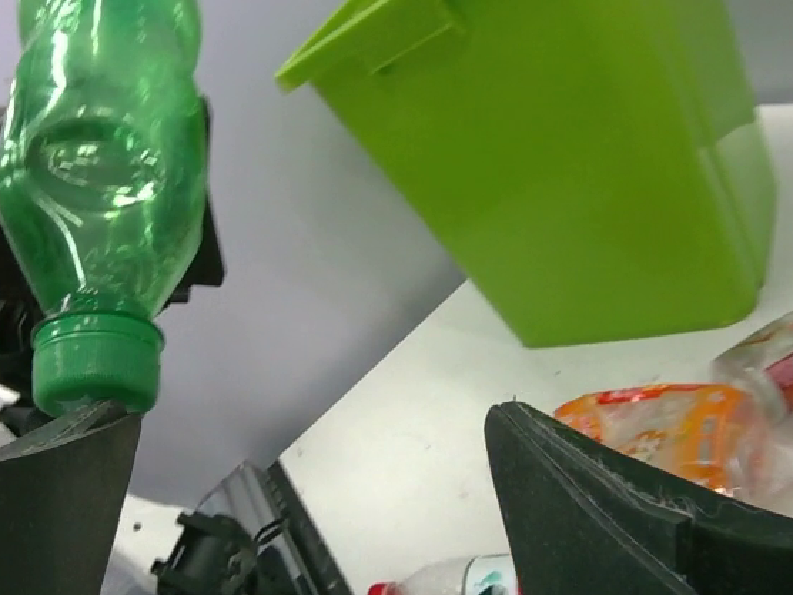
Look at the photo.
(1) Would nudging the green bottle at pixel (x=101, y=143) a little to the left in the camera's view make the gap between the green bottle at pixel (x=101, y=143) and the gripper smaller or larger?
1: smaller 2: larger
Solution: 2
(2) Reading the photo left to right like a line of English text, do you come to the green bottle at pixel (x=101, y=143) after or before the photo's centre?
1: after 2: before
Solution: 2
